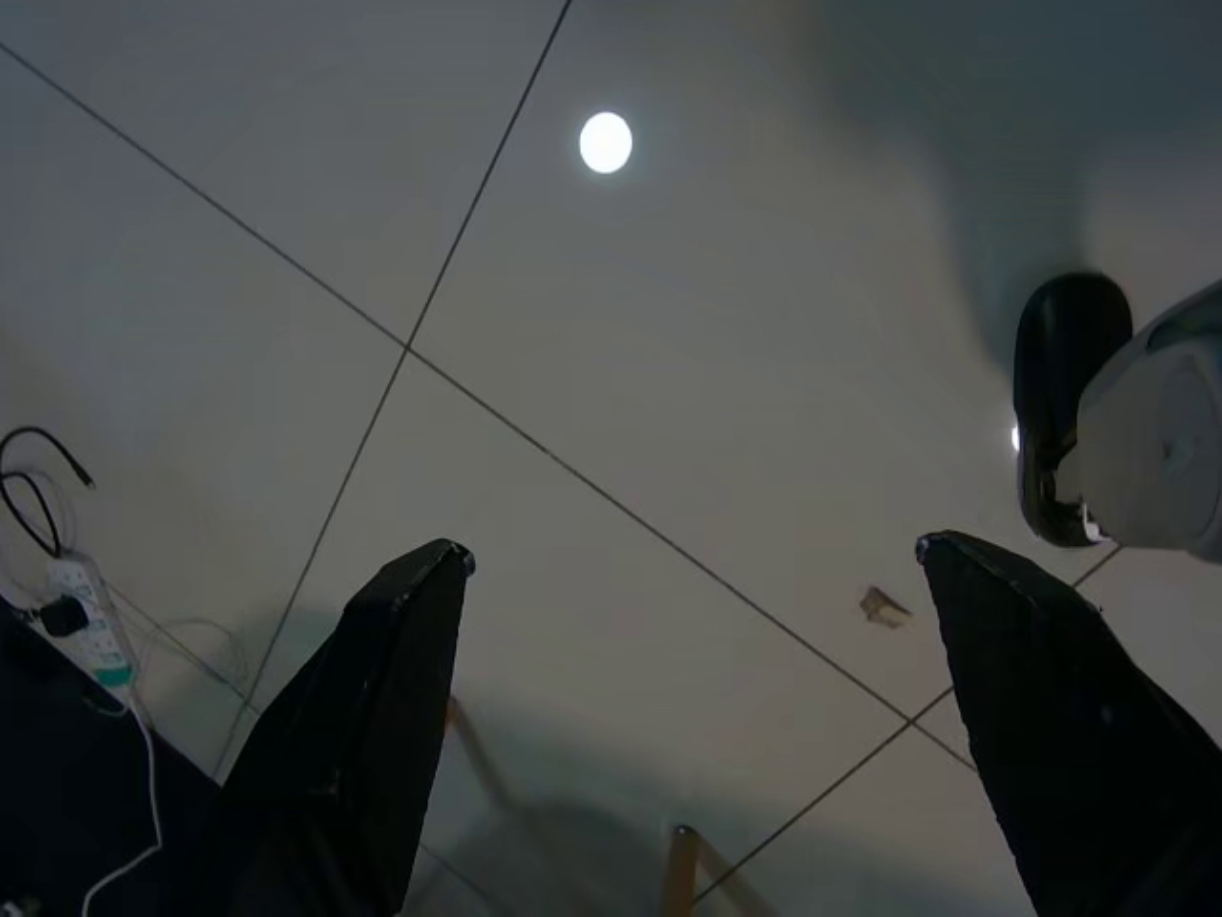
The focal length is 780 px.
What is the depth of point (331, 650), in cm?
7.8
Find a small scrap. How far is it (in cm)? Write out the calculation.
Location: (881, 610)
Endpoints: (863, 596), (901, 625)
Apparent size = sqrt((901 - 863)**2 + (625 - 596)**2) = 48 px
True size ~ 4.3 cm
Depth = focal length * true size / apparent size = 780 * 4.3 / 48 = 69.9 cm
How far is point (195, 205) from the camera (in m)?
0.780
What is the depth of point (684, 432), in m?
0.664
